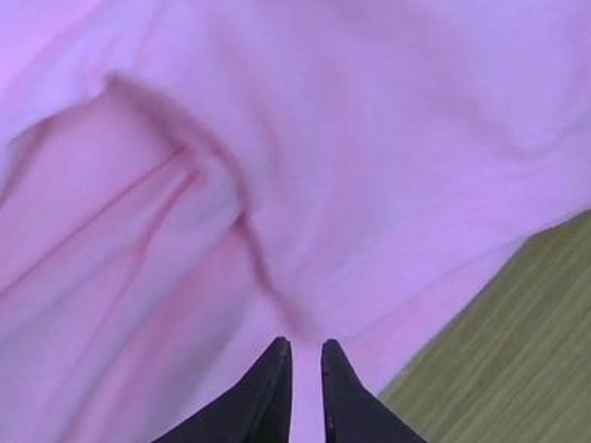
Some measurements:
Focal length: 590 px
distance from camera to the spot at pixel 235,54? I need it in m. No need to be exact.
Estimated at 0.15 meters.
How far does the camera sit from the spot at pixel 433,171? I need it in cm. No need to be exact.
Roughly 19 centimeters from the viewpoint.
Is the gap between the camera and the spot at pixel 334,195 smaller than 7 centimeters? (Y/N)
N
